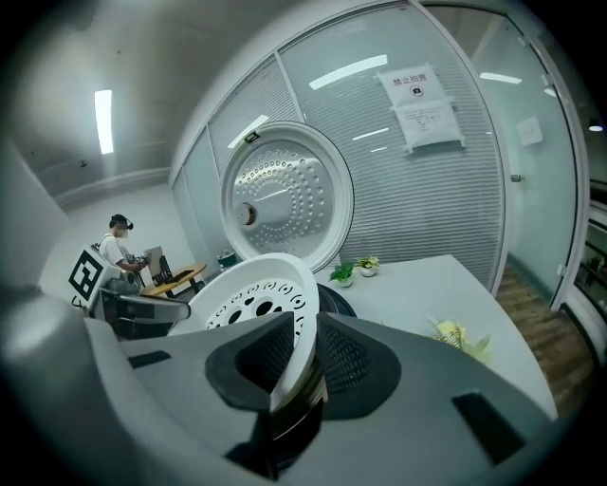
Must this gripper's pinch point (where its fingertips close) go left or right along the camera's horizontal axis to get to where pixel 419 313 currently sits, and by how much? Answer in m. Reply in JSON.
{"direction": "right", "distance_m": 0.322}

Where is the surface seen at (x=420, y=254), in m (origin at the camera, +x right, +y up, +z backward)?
(0.714, -0.078, -0.712)

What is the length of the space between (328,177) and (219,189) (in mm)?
227

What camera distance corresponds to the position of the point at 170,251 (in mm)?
2466

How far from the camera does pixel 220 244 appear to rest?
186.4cm

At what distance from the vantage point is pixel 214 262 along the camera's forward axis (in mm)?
2204

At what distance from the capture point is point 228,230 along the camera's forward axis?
0.961 feet

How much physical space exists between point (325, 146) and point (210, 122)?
6.418 ft

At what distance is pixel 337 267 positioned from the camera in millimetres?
556

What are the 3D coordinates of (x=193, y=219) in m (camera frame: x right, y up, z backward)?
(-1.869, 0.386, -2.139)

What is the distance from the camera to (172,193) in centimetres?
248.1

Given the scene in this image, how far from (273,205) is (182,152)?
276.0 centimetres

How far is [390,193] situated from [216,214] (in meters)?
1.85

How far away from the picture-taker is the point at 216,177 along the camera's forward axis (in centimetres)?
143.0

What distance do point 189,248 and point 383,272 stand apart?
3.66m

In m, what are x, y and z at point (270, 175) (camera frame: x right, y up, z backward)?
(-0.052, 0.114, -0.228)

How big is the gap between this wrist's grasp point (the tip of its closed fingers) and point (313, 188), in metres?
0.17

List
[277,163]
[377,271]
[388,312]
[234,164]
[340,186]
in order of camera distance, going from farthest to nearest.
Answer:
[377,271] > [388,312] > [234,164] > [277,163] > [340,186]

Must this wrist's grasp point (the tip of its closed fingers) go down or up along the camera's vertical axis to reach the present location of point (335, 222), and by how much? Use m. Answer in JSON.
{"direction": "up", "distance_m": 0.081}

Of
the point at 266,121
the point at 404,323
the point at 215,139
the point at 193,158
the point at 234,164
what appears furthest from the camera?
the point at 193,158

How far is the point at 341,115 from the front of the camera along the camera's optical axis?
659 millimetres

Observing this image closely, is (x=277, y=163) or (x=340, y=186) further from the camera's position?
(x=277, y=163)

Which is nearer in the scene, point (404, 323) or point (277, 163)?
point (277, 163)

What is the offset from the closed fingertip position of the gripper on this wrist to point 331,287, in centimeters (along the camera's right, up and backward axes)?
(12.9, -13.0, -45.3)

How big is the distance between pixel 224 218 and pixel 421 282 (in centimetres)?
61.9

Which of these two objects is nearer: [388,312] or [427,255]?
[388,312]

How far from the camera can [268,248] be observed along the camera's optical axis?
0.895 ft
